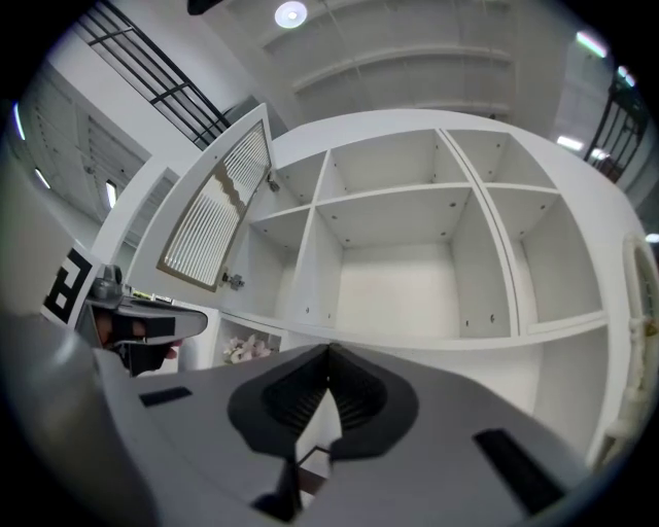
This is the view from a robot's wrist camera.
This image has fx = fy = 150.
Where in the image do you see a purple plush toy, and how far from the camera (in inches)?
No purple plush toy in view
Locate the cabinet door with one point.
(221,201)
